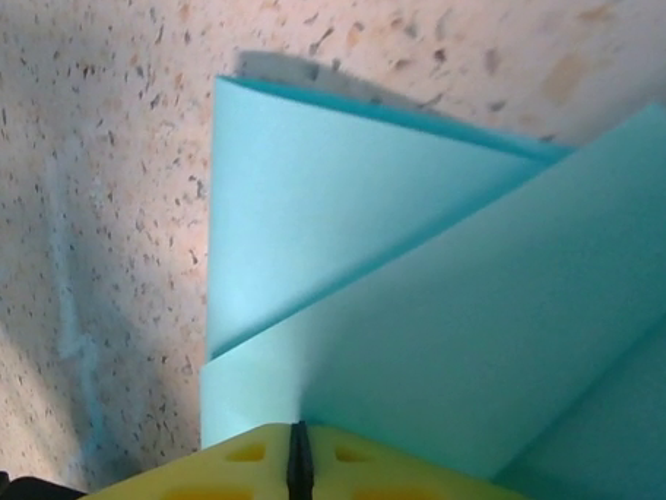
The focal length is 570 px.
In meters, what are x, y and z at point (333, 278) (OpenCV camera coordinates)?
(0.000, 0.004, 0.089)

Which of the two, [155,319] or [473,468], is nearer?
[473,468]

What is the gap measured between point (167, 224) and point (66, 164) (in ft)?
0.166

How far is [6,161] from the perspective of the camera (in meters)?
0.184

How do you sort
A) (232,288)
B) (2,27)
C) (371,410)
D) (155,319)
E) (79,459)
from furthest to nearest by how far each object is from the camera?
(79,459) → (2,27) → (155,319) → (232,288) → (371,410)

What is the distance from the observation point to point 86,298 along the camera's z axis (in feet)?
0.524

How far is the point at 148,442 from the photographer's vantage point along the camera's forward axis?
5.94 inches

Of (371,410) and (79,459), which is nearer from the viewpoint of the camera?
(371,410)

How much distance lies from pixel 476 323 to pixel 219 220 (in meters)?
0.054

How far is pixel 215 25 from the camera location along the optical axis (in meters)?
0.100

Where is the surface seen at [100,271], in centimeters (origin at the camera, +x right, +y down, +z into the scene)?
(-6.3, 0.6, 15.1)

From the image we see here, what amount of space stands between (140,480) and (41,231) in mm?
129

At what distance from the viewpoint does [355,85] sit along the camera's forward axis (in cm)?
8.3

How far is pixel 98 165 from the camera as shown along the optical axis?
0.140m

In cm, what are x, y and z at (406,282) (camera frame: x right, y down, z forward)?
(1.0, 0.4, 7.8)

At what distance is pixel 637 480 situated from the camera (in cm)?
6.6

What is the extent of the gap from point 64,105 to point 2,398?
16.2 cm

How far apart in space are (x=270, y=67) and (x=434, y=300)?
0.047 metres

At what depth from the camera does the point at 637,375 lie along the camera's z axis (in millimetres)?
64

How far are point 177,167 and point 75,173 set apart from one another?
0.050 metres

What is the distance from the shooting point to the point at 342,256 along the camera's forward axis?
8.7 centimetres

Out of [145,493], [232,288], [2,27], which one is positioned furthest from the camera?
[2,27]

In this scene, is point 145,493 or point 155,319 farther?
point 155,319
